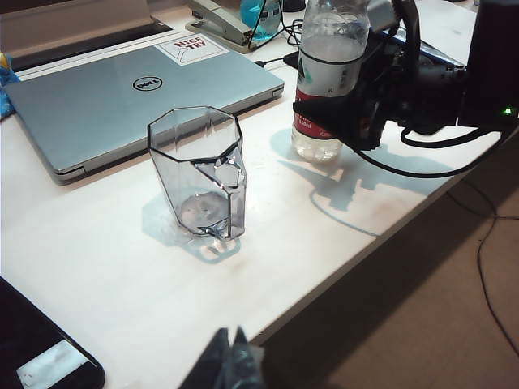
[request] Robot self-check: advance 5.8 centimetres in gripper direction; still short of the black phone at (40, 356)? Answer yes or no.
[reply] Yes.
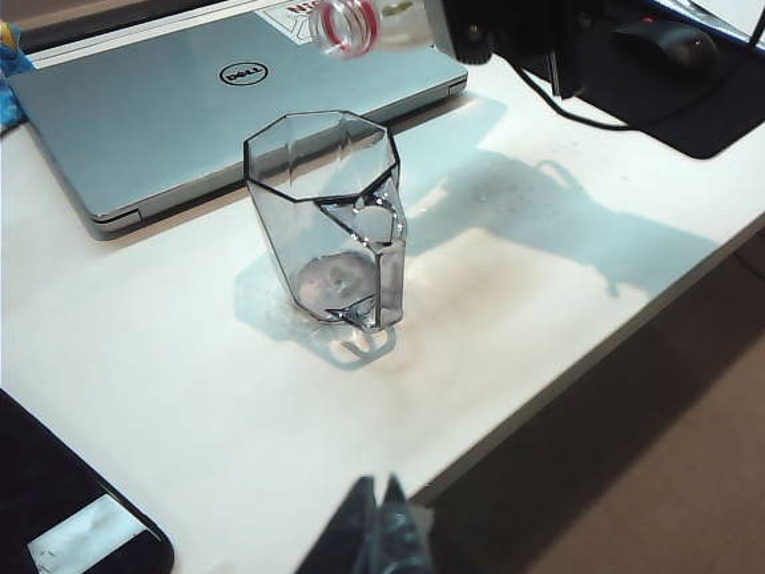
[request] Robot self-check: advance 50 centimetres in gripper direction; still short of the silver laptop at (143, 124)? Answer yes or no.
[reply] No.
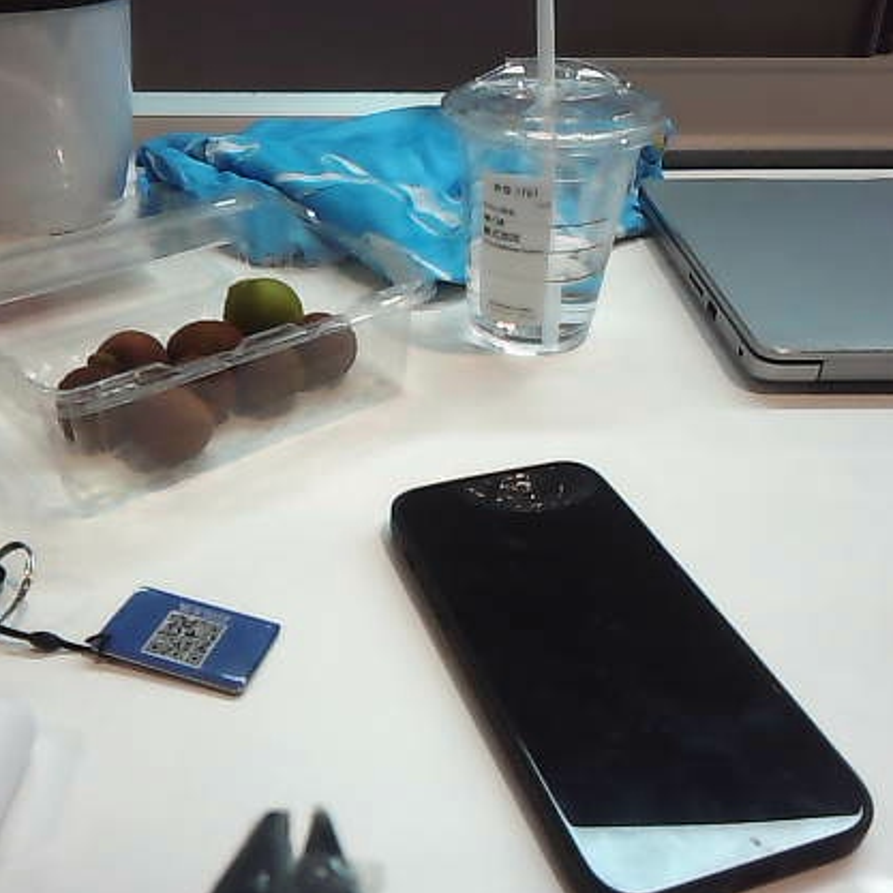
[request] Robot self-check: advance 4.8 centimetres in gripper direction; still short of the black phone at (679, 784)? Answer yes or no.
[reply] Yes.
